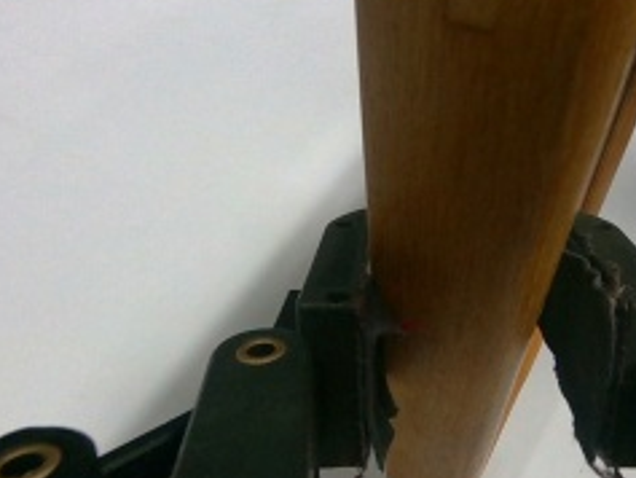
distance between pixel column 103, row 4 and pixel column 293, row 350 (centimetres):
35.7
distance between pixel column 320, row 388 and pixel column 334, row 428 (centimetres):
0.6
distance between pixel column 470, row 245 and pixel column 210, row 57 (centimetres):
30.1
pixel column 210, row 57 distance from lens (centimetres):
34.0
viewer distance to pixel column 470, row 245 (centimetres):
6.8
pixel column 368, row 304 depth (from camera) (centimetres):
8.1
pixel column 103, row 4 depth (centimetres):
37.1
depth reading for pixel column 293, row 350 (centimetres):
7.3
